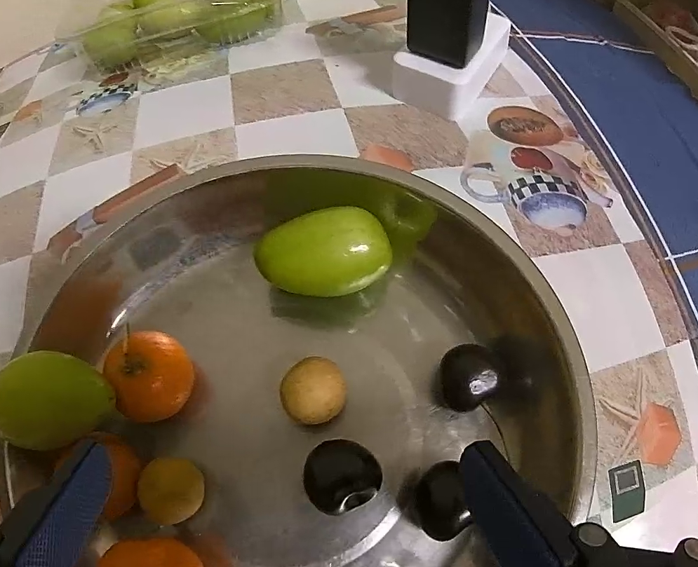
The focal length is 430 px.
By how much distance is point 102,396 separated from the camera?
0.128 m

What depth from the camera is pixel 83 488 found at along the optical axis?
0.075 meters

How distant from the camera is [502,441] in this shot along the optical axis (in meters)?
0.156

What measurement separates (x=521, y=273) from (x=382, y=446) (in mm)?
86

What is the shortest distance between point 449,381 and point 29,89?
1.407ft

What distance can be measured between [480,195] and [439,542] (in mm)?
166

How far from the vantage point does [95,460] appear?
8.3 cm

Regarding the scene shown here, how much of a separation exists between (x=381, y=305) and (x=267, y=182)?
74mm

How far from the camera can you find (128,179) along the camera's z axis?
0.741 feet

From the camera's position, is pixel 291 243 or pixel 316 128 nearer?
pixel 291 243

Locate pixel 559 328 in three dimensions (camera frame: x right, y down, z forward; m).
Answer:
(0.080, 0.015, 0.148)

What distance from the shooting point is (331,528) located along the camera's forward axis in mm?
144

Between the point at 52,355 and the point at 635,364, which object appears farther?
the point at 635,364

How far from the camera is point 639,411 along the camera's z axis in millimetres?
162

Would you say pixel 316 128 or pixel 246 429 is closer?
pixel 246 429

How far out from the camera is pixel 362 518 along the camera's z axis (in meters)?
0.146

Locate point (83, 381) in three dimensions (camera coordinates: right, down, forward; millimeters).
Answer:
(-91, 33, 125)

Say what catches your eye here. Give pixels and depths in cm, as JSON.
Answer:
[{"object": "black charger", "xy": [450, 7], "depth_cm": 19.2}, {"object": "small tan round fruit", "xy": [313, 390], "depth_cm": 14.9}, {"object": "steel bowl", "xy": [558, 333], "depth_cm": 14.7}, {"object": "stemmed orange", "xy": [148, 376], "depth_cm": 14.2}, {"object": "small yellow fruit", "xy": [170, 490], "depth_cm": 13.2}, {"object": "green mango", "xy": [48, 399], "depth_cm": 11.6}]
